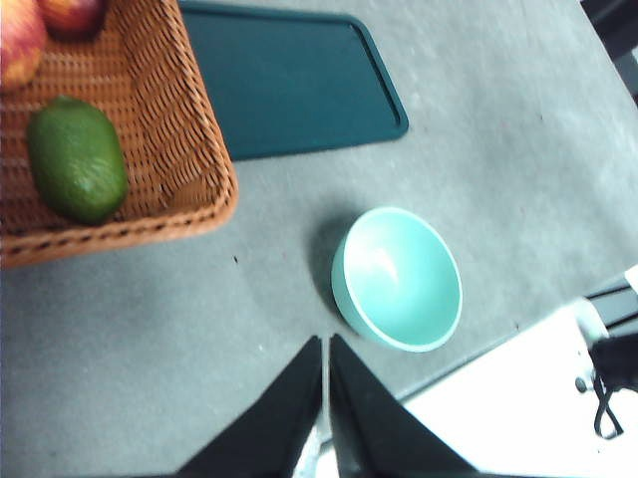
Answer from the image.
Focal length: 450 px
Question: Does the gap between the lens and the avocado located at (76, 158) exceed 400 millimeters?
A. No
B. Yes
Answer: A

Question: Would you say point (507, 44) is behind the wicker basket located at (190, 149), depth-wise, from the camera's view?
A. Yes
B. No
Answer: A

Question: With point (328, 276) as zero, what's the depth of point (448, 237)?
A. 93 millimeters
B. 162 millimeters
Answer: A

